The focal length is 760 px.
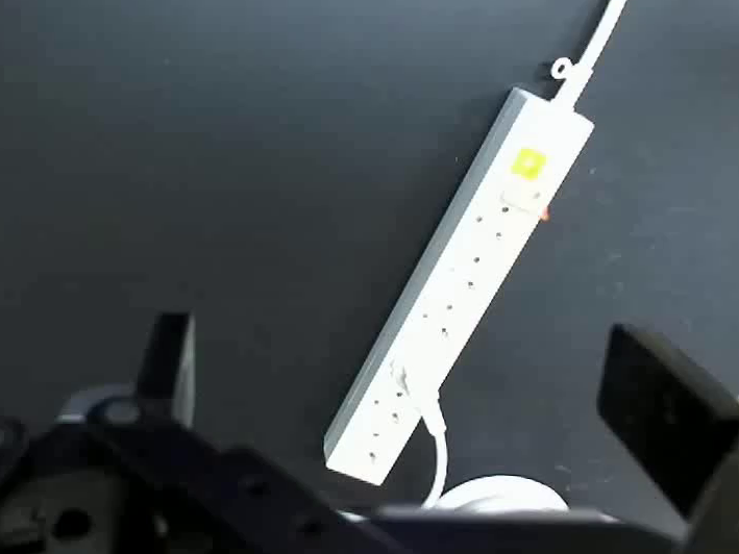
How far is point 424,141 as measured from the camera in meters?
0.56

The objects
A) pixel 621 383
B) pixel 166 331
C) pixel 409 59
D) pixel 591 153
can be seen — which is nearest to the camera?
pixel 166 331

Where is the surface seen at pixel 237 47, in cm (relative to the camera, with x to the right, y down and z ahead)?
(-9.1, -15.8, 51.3)

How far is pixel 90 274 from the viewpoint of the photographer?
57.1 cm

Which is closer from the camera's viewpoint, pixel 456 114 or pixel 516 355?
pixel 456 114

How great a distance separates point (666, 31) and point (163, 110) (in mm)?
346

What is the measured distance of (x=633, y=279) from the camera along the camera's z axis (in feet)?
2.04

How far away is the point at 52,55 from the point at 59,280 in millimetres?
173

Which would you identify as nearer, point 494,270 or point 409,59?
point 409,59

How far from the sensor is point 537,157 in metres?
0.54

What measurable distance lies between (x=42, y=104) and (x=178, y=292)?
173 mm

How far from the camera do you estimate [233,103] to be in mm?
529

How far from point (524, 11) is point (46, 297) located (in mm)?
408

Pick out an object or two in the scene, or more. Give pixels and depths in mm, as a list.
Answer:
- white curve [503,495]: 685 mm
- strip [463,284]: 582 mm

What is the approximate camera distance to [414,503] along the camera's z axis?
697 mm

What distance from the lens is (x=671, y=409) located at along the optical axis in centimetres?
14.4

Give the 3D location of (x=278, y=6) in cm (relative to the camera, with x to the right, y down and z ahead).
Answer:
(-6.1, -18.1, 50.6)

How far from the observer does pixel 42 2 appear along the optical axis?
484mm
